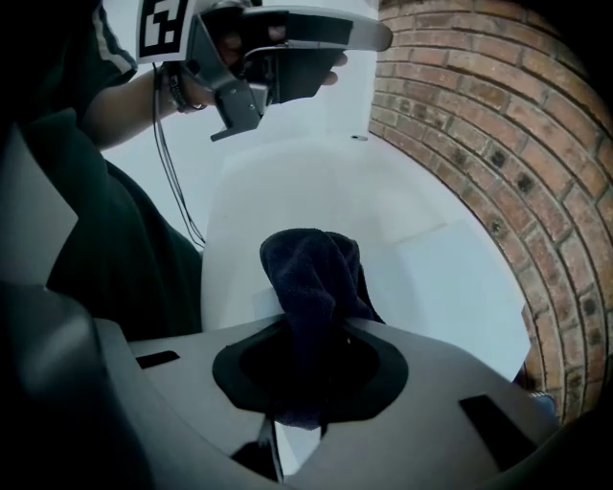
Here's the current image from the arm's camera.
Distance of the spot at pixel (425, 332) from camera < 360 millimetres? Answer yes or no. Yes.
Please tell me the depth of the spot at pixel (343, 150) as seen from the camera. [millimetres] 417 millimetres.
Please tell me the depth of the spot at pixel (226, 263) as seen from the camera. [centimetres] It's roughly 22.5 centimetres from the lens.
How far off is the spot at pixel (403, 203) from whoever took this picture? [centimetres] Depth: 27.2 centimetres.
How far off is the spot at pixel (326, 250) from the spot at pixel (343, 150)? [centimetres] approx 45.2 centimetres
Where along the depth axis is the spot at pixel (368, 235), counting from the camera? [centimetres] Looks like 23.4 centimetres.
